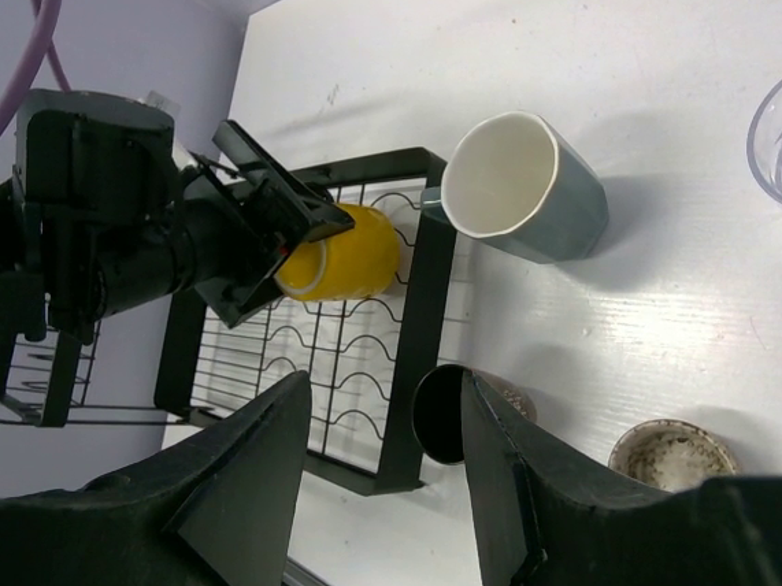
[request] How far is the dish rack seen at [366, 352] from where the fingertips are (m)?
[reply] 0.374
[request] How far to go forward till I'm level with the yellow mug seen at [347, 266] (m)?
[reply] 0.241
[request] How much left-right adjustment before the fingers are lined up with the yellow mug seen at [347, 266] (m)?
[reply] left: 0.042
